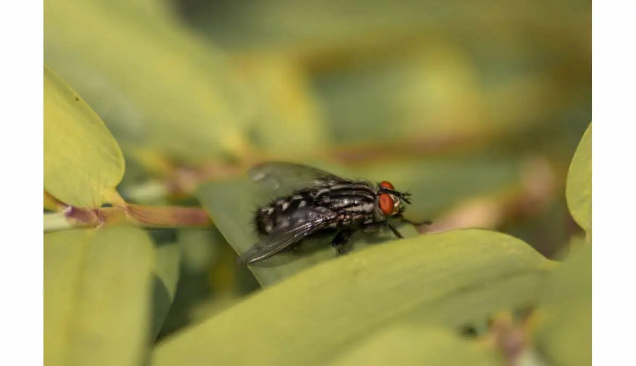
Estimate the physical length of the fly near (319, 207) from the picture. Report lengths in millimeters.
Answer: About 11 mm.
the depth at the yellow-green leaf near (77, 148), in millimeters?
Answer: About 64 mm.
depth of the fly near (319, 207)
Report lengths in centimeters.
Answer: About 6.3 cm.
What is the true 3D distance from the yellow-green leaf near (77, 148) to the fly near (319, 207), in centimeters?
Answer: About 1.8 cm.
